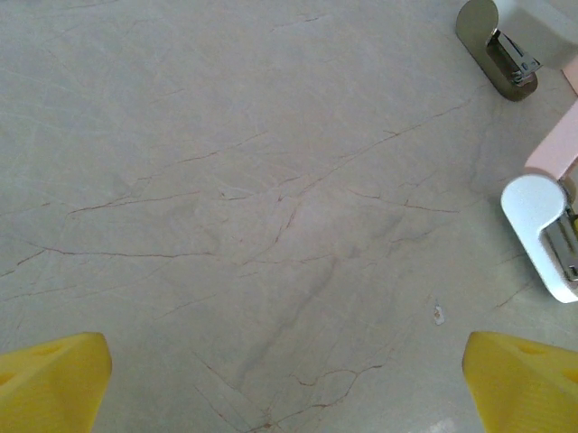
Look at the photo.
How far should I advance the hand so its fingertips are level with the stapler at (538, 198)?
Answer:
That'd be 7.7 cm.
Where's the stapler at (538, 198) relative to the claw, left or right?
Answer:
Easy: right.
